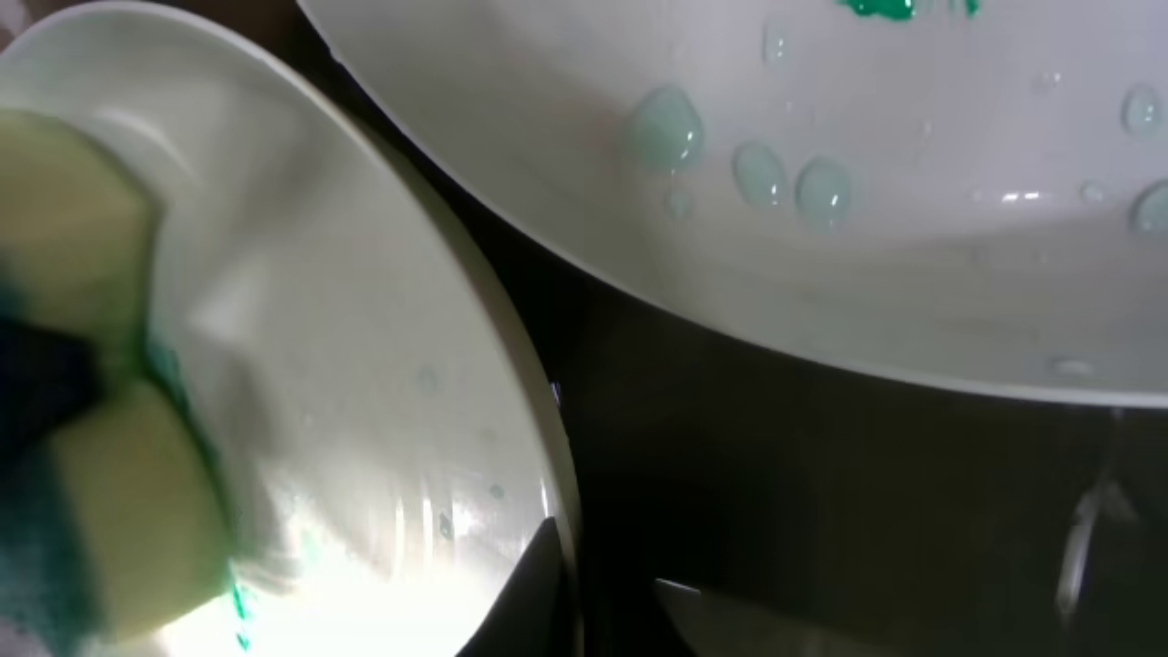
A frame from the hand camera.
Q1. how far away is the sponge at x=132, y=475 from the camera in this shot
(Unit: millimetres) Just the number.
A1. 125

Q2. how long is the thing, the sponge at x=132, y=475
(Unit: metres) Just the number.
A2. 0.051

